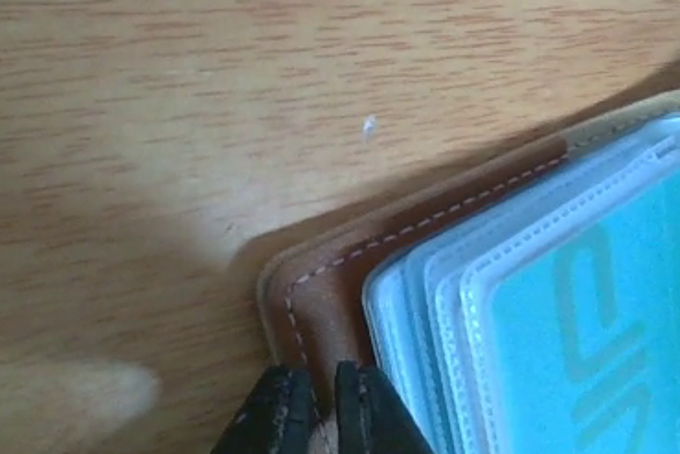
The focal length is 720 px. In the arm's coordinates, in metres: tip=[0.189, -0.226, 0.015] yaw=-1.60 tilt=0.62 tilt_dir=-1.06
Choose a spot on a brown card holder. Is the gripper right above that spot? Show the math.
Brown card holder: at (311, 287)
Where the gripper would land: (324, 407)
Gap right in the image ~ -0.001 m
Gap up in the image ~ 0.017 m
Image right, in the arm's axes = (cos(yaw), sin(yaw)) = (cos(-1.60), sin(-1.60)) = (-0.029, -1.000)
Image up, in the arm's axes = (-sin(yaw), cos(yaw)) = (1.000, -0.029)
Move = gap right * image right + gap up * image up = -0.001 * (-0.029, -1.000) + 0.017 * (1.000, -0.029) = (0.017, 0.001) m
Target = tip + move = (0.189, -0.226) + (0.017, 0.001) = (0.206, -0.225) m
Distance to move = sqrt(0.017**2 + 0.001**2) = 0.017 m
Lined up (within 0.02 m)? 0.017 < 0.02, so yes
